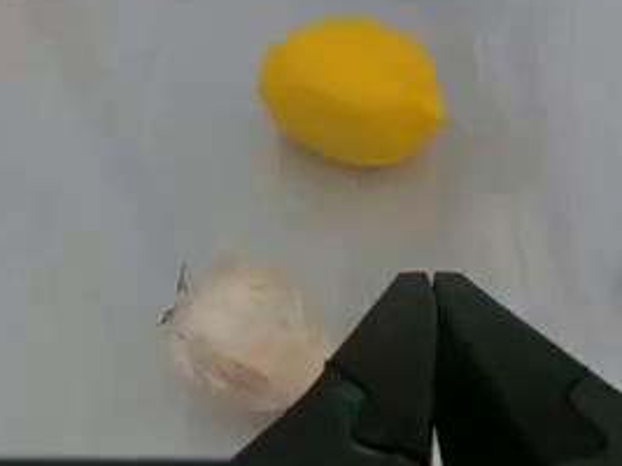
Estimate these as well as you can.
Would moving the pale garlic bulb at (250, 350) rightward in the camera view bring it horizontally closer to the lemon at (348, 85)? yes
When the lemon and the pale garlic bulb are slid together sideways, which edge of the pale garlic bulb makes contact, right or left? right
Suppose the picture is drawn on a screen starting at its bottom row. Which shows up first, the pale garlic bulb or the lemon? the pale garlic bulb
